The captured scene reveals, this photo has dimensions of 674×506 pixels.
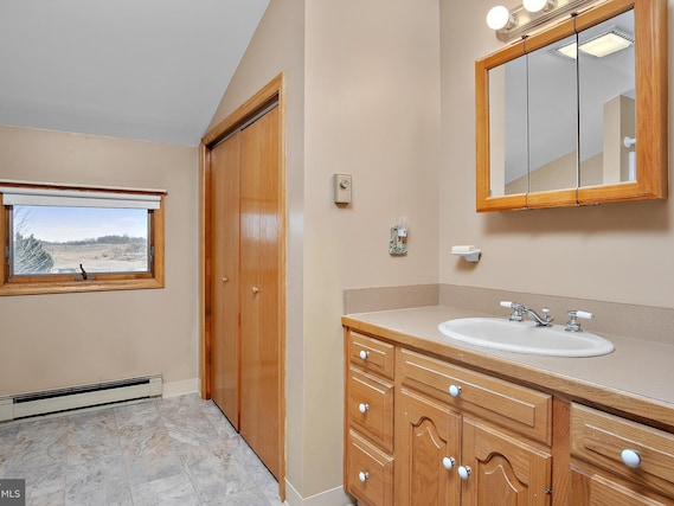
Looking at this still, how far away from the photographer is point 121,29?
6.83 ft

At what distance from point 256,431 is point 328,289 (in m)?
1.04

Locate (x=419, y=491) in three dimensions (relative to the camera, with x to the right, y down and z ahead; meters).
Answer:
(0.29, 0.83, 1.40)

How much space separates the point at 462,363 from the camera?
1.23 meters

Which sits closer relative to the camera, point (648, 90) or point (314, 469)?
point (648, 90)

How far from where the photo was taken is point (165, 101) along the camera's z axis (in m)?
2.62

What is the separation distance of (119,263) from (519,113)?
9.11 feet

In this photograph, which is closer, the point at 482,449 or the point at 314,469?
the point at 482,449

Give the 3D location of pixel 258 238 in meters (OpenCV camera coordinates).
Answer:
(-0.43, -0.08, 2.15)

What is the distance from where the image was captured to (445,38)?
2.04 meters

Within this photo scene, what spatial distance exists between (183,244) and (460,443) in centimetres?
252

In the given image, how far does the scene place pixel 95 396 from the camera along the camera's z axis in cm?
274

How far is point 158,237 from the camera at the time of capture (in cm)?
299

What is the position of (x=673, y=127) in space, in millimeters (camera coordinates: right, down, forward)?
(1035, -387, 1269)

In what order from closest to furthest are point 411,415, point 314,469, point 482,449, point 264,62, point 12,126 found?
1. point 482,449
2. point 411,415
3. point 314,469
4. point 264,62
5. point 12,126

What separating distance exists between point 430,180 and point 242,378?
1580 mm

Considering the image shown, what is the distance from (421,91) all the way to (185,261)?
2136mm

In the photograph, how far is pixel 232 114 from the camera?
7.88 ft

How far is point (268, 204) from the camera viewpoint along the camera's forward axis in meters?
2.04

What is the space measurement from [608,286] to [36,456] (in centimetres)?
290

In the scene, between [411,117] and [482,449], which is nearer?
[482,449]

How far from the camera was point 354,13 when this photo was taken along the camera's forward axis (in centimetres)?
180

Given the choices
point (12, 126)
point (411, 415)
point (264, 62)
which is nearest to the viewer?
point (411, 415)
